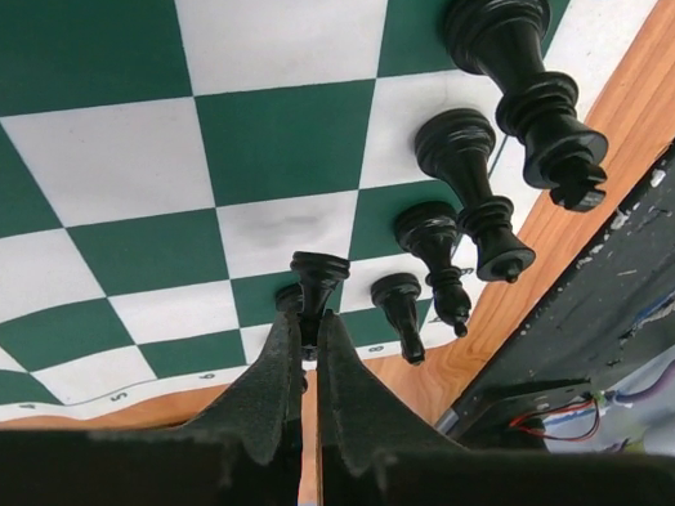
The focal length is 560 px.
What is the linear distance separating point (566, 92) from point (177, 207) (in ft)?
0.297

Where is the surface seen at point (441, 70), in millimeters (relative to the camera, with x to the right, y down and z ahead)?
(21, -38, 117)

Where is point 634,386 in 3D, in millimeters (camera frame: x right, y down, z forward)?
(217, 98, 414)

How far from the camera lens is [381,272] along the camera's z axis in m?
0.189

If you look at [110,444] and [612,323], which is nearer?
[110,444]

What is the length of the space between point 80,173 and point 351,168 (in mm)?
62

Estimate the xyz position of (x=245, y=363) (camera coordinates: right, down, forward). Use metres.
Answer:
(-0.039, 0.046, 0.232)

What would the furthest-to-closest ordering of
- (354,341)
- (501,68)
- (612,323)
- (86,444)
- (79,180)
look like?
(612,323) > (354,341) > (79,180) > (501,68) > (86,444)

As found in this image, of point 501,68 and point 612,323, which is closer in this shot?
point 501,68

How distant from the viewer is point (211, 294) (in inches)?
6.98

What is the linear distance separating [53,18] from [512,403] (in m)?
0.381

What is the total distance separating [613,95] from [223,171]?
0.097m

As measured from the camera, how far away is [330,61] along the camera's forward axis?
0.355ft

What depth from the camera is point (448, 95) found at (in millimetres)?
124

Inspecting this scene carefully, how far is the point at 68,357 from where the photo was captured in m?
0.191

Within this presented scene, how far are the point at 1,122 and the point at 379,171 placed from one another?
0.084m

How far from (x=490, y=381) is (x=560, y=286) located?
0.123m

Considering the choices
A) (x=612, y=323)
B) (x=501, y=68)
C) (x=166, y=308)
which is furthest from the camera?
(x=612, y=323)

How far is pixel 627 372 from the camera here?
374 mm

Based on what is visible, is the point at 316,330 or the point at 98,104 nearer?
the point at 98,104

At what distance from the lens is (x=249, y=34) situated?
0.099 meters

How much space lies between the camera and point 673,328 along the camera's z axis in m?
0.308

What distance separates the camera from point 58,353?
187mm
